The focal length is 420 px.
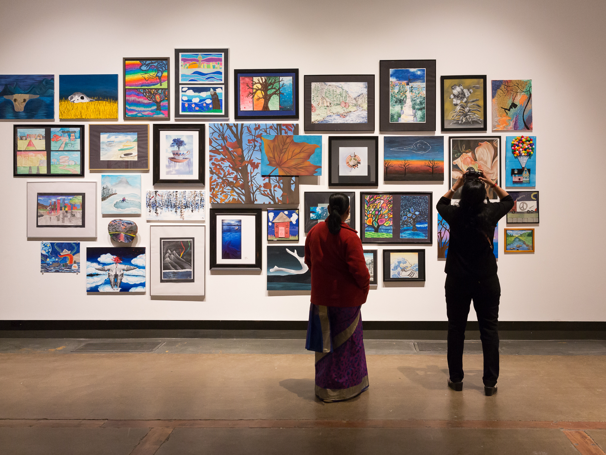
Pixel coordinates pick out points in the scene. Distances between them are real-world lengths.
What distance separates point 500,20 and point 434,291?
3185mm

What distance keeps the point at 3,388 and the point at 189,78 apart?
3.56 meters

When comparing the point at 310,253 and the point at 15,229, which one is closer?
the point at 310,253

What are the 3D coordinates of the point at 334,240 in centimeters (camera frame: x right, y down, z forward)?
(23, 9, 312)

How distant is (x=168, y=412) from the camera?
307 centimetres

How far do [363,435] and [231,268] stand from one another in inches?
105

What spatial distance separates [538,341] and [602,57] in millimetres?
3294

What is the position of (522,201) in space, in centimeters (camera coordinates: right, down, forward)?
(252, -30, 491)

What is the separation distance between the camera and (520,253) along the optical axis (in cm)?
493

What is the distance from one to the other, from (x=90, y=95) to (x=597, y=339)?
6486 mm

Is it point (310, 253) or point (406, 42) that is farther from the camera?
point (406, 42)

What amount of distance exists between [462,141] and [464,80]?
0.69m

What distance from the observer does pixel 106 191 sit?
4930 mm

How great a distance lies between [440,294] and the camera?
195 inches

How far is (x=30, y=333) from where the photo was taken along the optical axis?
16.2 feet

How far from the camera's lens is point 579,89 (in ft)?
16.0

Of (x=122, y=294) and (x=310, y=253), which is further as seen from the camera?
(x=122, y=294)

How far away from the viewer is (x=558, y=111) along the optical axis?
16.0ft

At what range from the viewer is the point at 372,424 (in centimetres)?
289

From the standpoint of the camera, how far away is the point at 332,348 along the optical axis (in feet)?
10.4

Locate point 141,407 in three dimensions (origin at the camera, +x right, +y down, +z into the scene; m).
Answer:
(-1.21, 1.35, 3.14)
